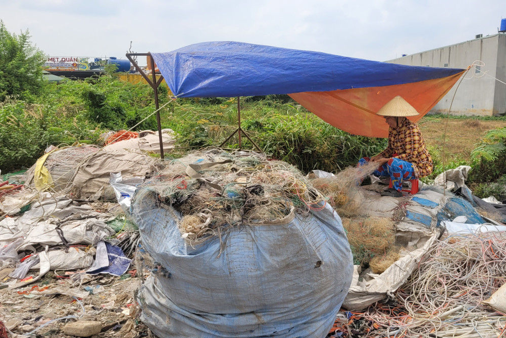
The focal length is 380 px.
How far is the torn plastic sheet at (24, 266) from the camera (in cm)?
346.9
